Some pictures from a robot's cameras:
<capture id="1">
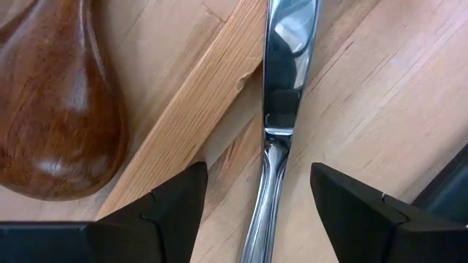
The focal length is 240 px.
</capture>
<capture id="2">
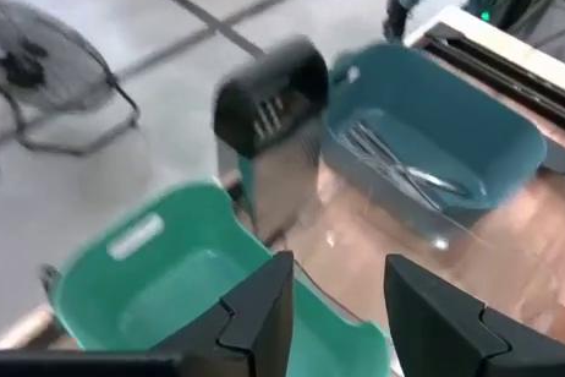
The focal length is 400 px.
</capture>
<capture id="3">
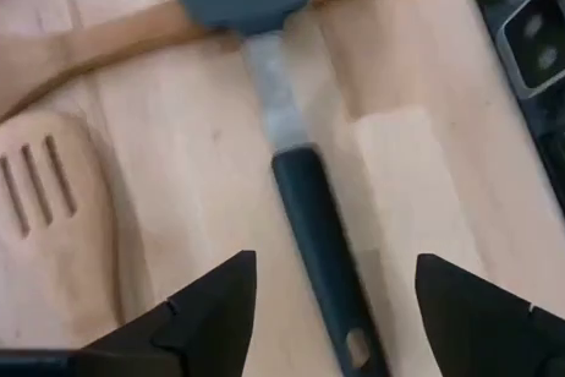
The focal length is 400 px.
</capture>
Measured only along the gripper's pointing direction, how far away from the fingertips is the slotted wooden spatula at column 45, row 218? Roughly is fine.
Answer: About 84 millimeters
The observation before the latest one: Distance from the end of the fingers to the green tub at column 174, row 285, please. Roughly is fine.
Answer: About 395 millimeters
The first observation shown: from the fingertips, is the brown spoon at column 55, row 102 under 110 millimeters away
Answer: Yes
